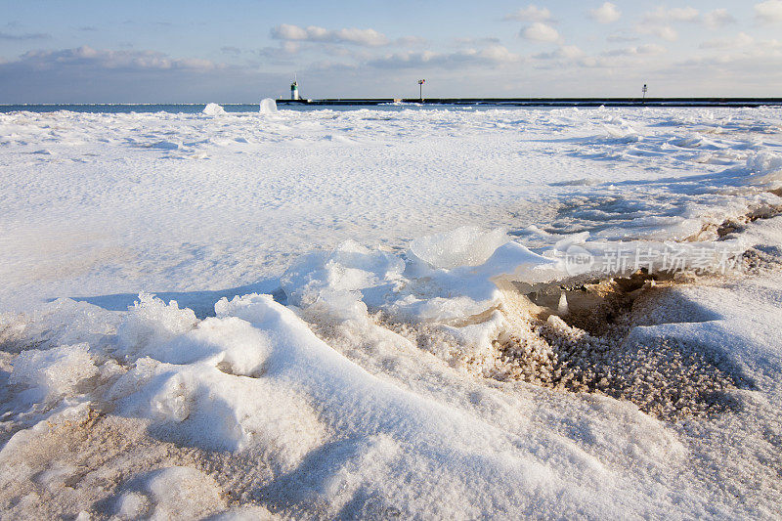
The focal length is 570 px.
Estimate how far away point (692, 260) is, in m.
2.78
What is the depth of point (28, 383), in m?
1.86
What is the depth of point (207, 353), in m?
1.95
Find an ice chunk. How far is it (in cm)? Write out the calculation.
Pixel: (458, 246)
Edges: (412, 252), (507, 240)
Span in the image = sqrt((507 - 412)**2 + (252 - 240)**2) = 96 px
Actual span ~ 45.0 cm
Distance = focal length * actual span / span in the image = 570 * 45.0 / 96 = 267.2 cm
